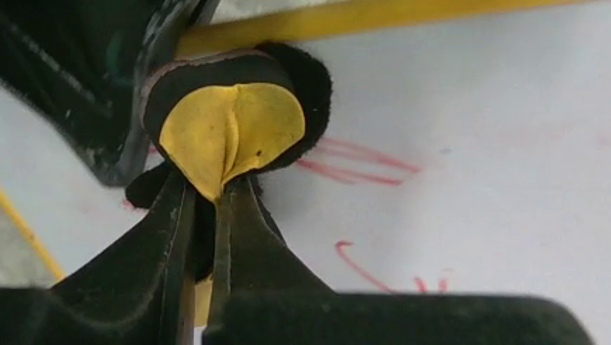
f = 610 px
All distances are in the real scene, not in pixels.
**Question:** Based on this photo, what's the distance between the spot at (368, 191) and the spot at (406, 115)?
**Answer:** Looks like 2.8 centimeters.

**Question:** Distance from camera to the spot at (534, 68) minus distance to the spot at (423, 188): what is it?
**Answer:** Just about -3.6 centimeters.

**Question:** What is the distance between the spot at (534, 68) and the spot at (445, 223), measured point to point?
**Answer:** approx 5.2 centimeters

